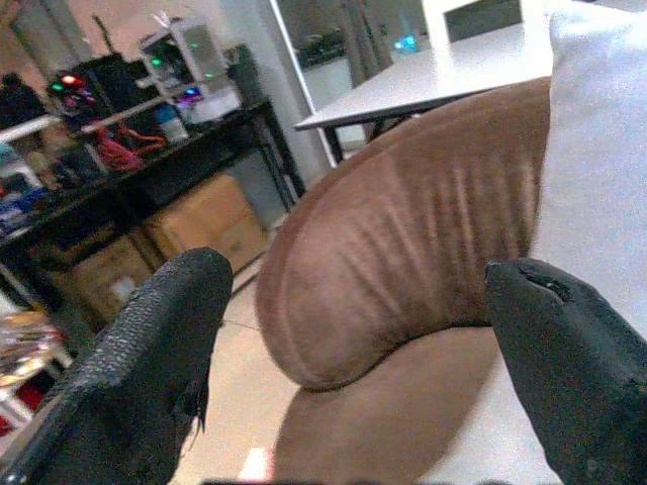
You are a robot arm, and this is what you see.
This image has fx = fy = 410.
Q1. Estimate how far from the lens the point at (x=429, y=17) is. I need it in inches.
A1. 52.1 in

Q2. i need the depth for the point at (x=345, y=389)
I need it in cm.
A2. 71.0 cm

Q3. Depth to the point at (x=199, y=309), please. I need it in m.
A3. 0.081 m

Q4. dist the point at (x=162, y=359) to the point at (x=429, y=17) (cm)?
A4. 150.6 cm

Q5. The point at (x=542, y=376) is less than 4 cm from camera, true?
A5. No

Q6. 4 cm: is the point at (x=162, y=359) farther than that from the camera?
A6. Yes

